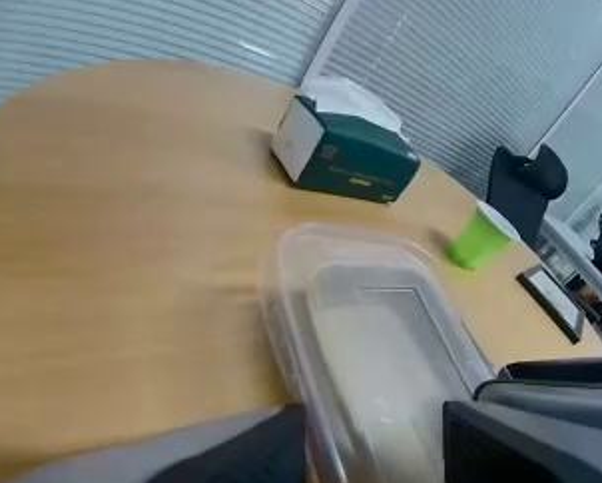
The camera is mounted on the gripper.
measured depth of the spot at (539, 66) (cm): 81.8
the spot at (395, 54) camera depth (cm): 75.4
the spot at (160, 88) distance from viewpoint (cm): 36.8
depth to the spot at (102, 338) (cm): 13.3
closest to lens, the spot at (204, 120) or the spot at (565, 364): spot at (565, 364)
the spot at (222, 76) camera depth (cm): 51.0
